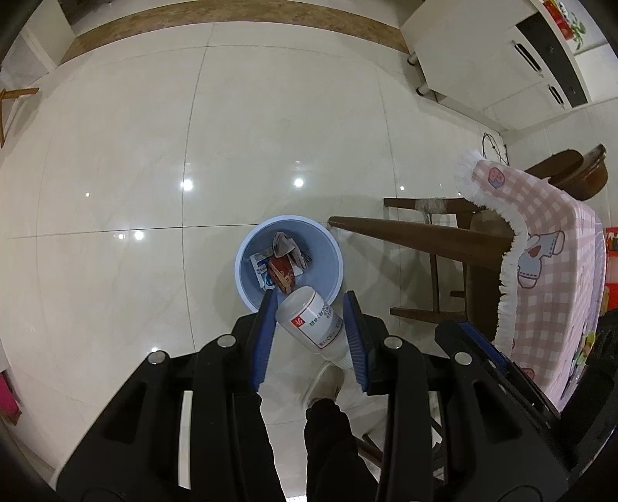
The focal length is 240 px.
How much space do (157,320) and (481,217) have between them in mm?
1013

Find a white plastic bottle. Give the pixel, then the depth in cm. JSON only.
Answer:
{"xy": [313, 321], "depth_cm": 12.4}

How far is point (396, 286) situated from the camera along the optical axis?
889 mm

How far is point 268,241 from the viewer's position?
0.674m

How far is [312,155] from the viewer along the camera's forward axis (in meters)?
0.807

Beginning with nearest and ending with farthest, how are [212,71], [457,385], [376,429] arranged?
[457,385] < [212,71] < [376,429]

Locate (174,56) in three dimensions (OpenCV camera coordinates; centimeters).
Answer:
(-57.4, -76.5, 65.9)

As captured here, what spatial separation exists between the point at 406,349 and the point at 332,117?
91.6cm

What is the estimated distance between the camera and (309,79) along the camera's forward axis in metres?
0.815

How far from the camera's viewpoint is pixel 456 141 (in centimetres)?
104.7

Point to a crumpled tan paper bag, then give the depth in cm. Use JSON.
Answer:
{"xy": [284, 244], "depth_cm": 65.8}

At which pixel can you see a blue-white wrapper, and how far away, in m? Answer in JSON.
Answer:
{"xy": [261, 270], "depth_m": 0.674}

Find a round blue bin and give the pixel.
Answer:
(247,255)

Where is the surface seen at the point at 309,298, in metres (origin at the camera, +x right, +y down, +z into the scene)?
(0.000, 0.033, 0.128)

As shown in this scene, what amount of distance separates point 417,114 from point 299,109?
597mm

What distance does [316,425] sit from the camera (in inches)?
22.04

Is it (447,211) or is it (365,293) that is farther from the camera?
(365,293)

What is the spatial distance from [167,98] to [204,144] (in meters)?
0.279

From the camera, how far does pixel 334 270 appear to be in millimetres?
566

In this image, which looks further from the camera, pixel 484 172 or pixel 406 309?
pixel 406 309

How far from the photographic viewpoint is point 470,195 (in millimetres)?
298
